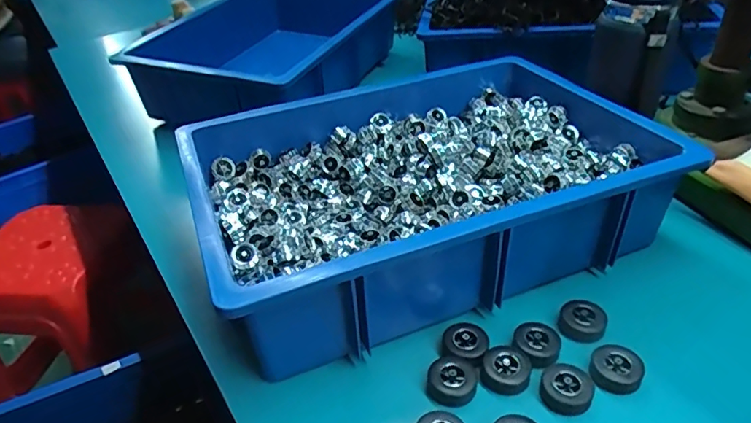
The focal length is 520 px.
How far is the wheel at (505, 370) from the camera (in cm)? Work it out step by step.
Edges: (480, 370), (531, 370)
Real size ≈ 4.0 cm
Apparent size = 531 − 480 = 51 px
Distance from the camera = focal length × real size / apparent size = 520 × 4.0 / 51 = 40.8 cm
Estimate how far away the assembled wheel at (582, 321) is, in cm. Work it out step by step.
Edges: (557, 321), (607, 321)
Real size ≈ 4.3 cm
Apparent size = 607 − 557 = 50 px
Distance from the camera = focal length × real size / apparent size = 520 × 4.3 / 50 = 44.7 cm
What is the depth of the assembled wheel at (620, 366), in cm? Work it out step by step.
Edges: (588, 369), (645, 369)
Real size ≈ 4.4 cm
Apparent size = 645 − 588 = 57 px
Distance from the camera = focal length × real size / apparent size = 520 × 4.4 / 57 = 40.1 cm
